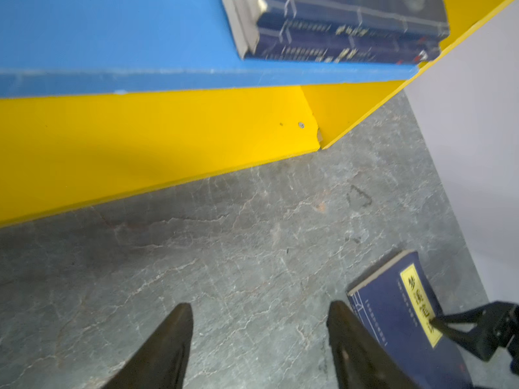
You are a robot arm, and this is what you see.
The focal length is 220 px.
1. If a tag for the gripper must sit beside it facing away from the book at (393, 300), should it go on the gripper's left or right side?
Left.
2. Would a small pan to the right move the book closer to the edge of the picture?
No.
